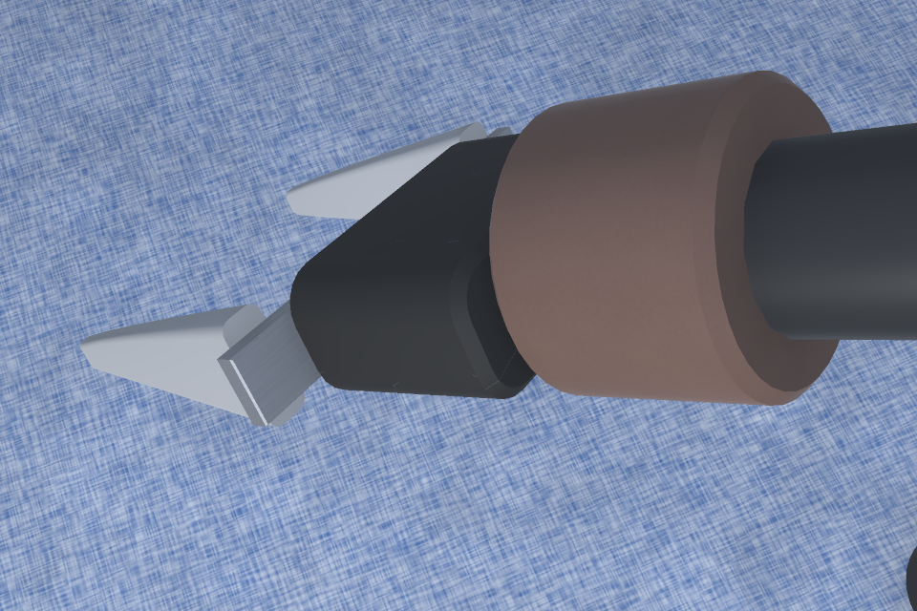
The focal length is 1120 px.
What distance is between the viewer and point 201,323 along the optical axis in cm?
28.2

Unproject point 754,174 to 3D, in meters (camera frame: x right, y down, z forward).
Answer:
(0.058, -0.026, 0.220)

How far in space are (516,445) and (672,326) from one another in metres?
0.450

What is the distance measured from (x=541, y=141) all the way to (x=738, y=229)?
0.049 m

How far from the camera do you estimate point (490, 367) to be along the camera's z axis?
24.6 cm

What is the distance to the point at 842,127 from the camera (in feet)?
2.462

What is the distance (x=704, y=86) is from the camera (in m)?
0.227

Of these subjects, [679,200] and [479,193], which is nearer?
[679,200]

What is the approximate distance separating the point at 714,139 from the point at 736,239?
0.77 inches

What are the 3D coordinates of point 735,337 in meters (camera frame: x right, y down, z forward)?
(0.053, 0.006, 0.215)

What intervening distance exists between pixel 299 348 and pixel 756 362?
116 mm

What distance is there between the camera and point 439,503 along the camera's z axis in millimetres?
646

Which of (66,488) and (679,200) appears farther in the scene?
(66,488)

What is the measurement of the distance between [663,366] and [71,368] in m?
0.527

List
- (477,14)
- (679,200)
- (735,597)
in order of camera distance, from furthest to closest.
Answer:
(477,14), (735,597), (679,200)

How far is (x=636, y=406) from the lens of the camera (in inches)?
26.42

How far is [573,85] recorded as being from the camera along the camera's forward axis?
76.1cm

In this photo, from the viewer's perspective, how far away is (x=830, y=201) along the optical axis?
20.6 centimetres

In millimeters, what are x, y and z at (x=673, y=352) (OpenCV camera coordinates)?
(42, 9, 222)

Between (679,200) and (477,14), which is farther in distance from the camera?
(477,14)

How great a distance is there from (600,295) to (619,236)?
13mm

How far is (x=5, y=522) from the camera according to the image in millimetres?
639

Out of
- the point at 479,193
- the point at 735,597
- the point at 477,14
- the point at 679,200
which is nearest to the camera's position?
the point at 679,200
